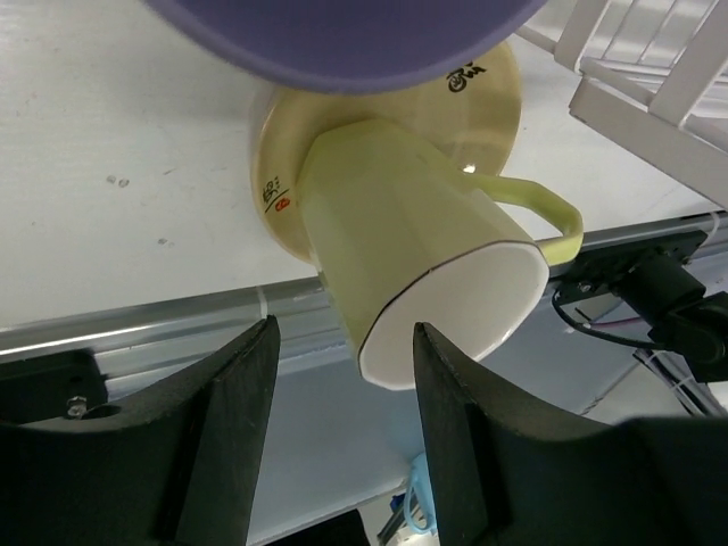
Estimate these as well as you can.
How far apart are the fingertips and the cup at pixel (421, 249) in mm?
37
